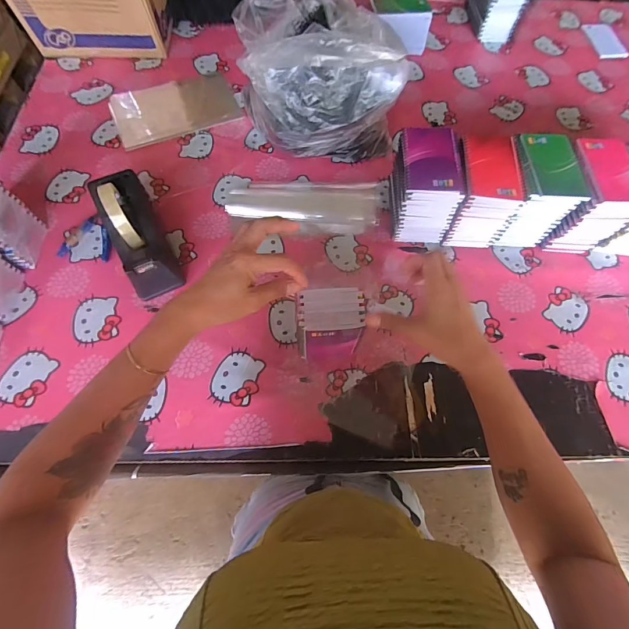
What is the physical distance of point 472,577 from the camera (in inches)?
9.51

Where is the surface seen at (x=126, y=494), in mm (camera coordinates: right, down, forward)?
(-649, 621, 1306)

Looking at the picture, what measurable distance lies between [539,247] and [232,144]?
0.663 meters

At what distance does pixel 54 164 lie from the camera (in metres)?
0.737

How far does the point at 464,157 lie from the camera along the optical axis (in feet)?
1.776

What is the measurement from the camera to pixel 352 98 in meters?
0.616

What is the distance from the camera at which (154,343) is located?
0.351m

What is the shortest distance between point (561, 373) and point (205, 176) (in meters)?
0.751

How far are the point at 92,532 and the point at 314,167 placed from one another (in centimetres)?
140.7

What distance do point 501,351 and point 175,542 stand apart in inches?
49.98

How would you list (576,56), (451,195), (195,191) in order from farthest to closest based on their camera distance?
(576,56) > (195,191) > (451,195)

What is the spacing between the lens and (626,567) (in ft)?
4.393

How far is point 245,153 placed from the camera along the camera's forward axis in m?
0.745

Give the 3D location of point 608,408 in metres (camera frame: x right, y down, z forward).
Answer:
(0.474, 0.149, 0.558)

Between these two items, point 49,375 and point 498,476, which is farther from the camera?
point 49,375

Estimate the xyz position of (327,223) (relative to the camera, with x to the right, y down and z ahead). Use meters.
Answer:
(0.028, -0.186, 0.697)

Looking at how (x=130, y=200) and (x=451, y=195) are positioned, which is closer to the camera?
(x=451, y=195)

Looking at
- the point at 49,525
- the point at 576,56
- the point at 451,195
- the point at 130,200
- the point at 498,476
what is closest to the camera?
the point at 49,525

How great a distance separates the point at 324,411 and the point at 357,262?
26.8 centimetres

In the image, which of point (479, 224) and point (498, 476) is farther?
point (479, 224)

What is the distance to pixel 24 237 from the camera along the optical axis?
0.619 meters

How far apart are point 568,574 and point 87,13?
49.32 inches

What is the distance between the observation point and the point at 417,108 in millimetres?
805
